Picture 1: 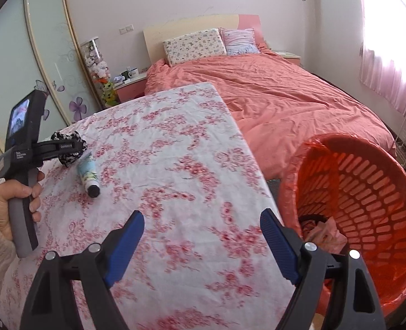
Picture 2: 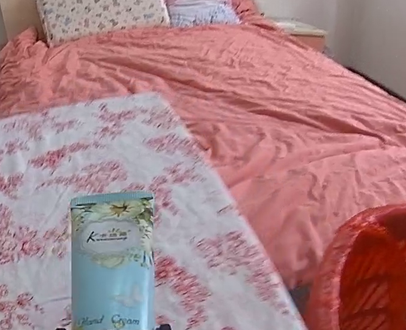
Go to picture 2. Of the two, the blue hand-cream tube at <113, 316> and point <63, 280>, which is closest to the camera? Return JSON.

{"answer": "blue hand-cream tube at <113, 316>"}

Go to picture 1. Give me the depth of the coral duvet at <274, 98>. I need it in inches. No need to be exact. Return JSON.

{"answer_in": 33}

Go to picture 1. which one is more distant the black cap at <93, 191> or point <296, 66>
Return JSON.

{"answer": "point <296, 66>"}

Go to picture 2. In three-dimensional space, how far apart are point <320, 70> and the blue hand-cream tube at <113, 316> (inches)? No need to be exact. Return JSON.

{"answer_in": 61}

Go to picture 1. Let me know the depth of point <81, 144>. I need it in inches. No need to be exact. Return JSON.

{"answer_in": 10}

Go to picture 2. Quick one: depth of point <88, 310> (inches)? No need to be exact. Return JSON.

{"answer_in": 4}

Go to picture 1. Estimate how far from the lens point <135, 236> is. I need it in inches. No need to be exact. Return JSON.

{"answer_in": 4}

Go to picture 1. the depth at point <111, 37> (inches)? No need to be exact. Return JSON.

{"answer_in": 58}

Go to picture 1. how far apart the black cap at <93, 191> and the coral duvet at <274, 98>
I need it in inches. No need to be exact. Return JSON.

{"answer_in": 37}

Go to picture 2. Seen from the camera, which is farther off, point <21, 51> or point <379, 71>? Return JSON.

{"answer": "point <379, 71>"}

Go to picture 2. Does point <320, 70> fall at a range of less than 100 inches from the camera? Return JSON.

{"answer": true}

